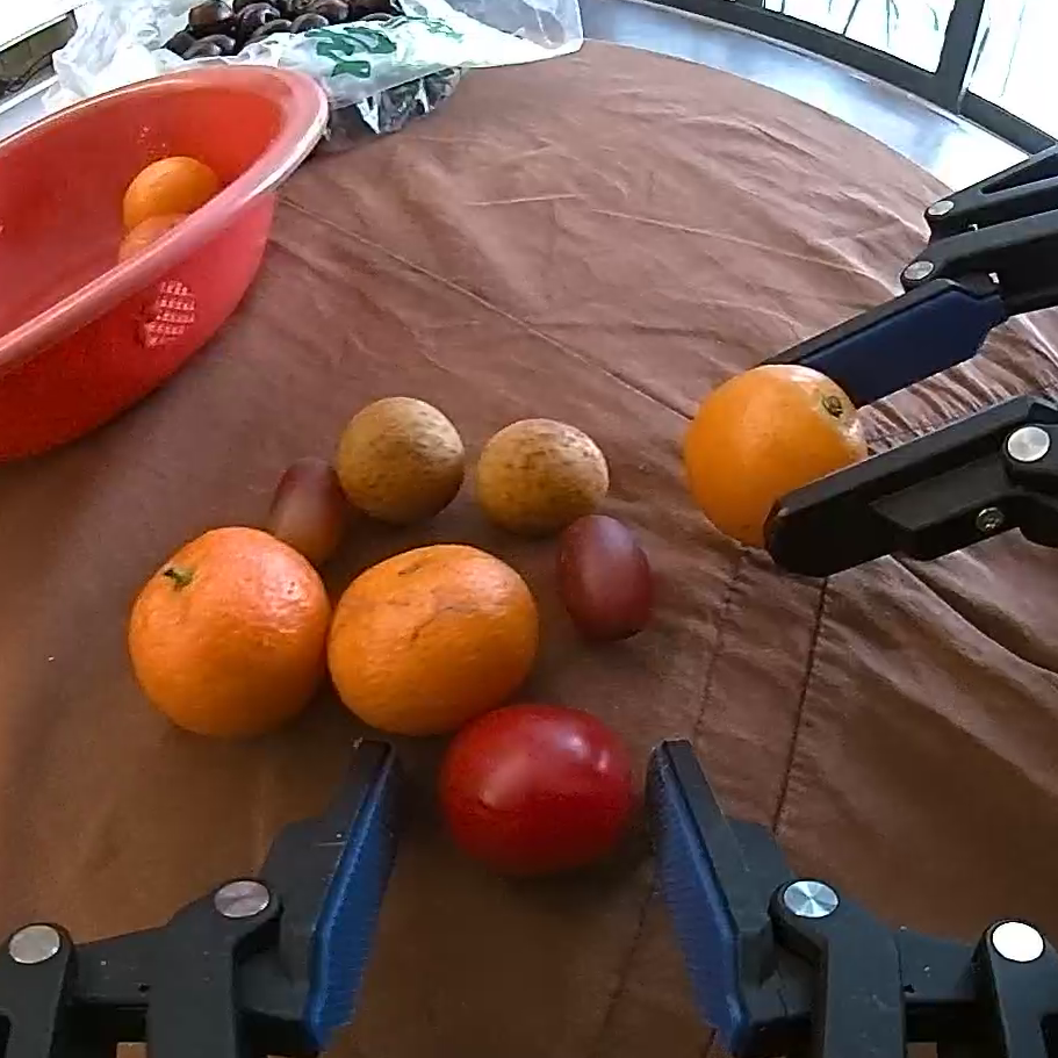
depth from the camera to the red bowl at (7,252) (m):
0.210
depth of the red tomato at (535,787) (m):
0.103
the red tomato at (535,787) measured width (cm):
3.0
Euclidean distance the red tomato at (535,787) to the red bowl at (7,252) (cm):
28.7
